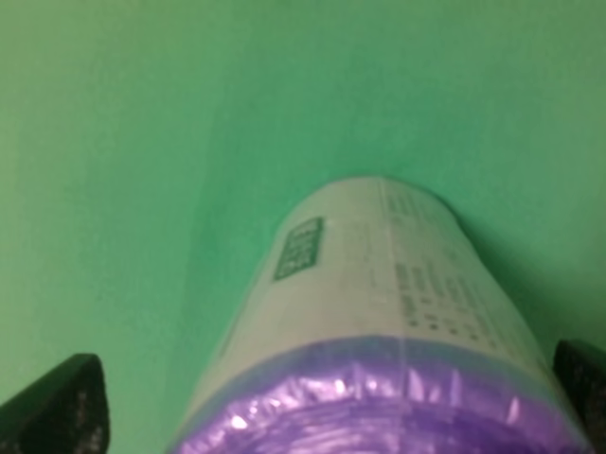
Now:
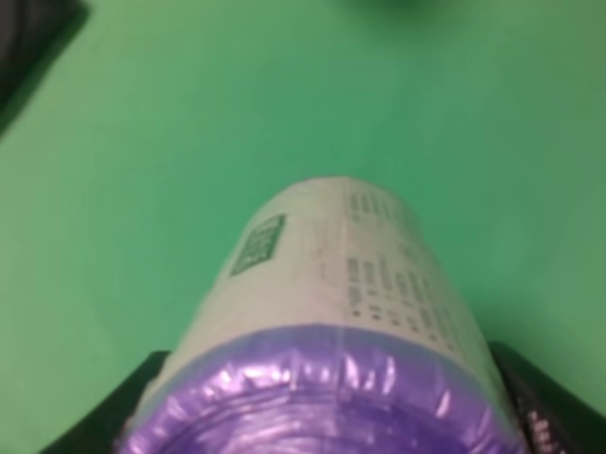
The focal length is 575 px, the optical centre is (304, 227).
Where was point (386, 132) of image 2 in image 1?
[225, 140]
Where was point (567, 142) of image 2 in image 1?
[560, 125]
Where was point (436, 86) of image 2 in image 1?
[305, 41]
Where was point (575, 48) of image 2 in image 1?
out of view
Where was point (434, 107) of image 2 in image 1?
[305, 83]
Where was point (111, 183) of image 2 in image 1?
out of view
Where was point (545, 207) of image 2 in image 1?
[526, 246]
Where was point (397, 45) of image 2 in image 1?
out of view
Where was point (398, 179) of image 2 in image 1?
[260, 222]
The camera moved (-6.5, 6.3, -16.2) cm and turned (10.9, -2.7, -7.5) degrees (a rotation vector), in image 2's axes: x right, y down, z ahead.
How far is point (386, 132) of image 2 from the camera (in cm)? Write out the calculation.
In image 1: (225, 140)
Lens distortion: small
Corrected for the turn = (225, 140) rotated by (-10.9, 2.7, 7.5) degrees = (258, 242)
Disparity in x = 258 - 386 = -128 px
Pixels from centre = 258 - 304 = -46 px
Depth = (focal length * move right - pixels from centre * move ahead) / disparity = (575 * (-6.5) - (-46) * (-16.2)) / (-128) = (-3737.5 - 745.2) / (-128) = -4482.7 / (-128) = 35.0 cm
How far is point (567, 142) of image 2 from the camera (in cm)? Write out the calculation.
In image 1: (560, 125)
Lens distortion: small
Corrected for the turn = (560, 125) rotated by (-10.9, 2.7, 7.5) degrees = (595, 270)
Disparity in y = 270 - 142 = 128 px
Pixels from centre = 270 - 227 = 43 px
Depth = (focal length * move down - pixels from centre * move ahead) / disparity = (575 * 6.3 - 43 * (-16.2)) / 128 = (3622.5 - (-696.6)) / 128 = 4319.1 / 128 = 33.7 cm
